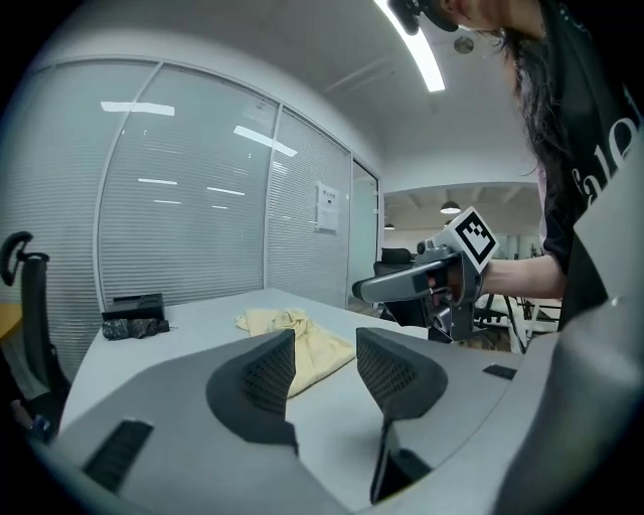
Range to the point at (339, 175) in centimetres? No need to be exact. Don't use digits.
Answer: one hundred sixty-two centimetres
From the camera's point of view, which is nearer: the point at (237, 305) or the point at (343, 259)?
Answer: the point at (237, 305)
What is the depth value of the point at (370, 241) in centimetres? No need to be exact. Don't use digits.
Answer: two hundred thirty-one centimetres
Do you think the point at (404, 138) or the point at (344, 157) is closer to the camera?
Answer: the point at (344, 157)
